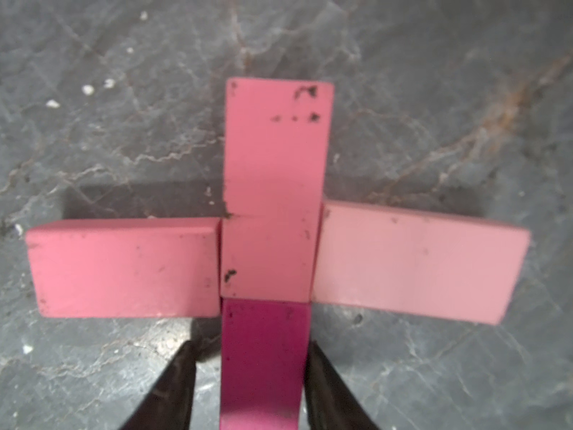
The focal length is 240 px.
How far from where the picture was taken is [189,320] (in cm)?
9.0

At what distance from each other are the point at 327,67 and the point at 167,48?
0.166 ft

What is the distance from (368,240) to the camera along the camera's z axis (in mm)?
76

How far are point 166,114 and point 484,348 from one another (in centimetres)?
14.3

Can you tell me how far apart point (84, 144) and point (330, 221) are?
8.5 centimetres

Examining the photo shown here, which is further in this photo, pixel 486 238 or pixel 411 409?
pixel 411 409

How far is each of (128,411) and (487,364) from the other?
14.9cm

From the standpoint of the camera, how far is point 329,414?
68 mm

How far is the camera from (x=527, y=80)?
8.6 centimetres

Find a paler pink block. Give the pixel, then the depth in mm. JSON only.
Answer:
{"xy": [417, 261], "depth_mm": 79}

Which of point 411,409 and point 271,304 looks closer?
point 271,304

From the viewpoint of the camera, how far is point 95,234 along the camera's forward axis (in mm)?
66

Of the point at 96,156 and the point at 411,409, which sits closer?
the point at 96,156

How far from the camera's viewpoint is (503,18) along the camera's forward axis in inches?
3.22

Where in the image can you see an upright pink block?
(276, 148)

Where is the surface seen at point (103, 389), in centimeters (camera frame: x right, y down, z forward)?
(-7.8, 7.0, 9.2)

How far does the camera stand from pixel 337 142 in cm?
8.3

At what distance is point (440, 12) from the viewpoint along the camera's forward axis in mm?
79

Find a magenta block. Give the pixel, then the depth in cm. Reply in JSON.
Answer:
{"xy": [264, 364], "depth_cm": 7.9}

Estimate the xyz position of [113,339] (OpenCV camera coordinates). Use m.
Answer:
(-0.070, 0.047, 0.088)
